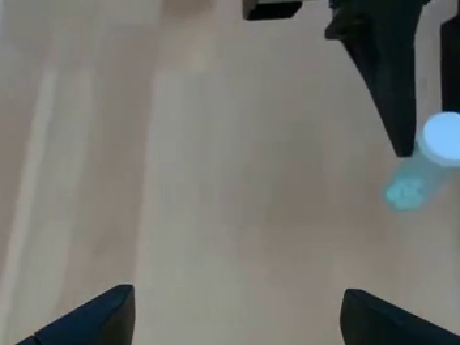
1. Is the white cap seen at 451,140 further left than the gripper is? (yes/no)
No
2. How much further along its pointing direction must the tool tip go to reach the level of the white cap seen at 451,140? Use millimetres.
Roughly 103 mm.
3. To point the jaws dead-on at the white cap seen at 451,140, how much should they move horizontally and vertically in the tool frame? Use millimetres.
Right by 106 mm, up by 30 mm.
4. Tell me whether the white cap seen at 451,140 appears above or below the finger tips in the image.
Above.
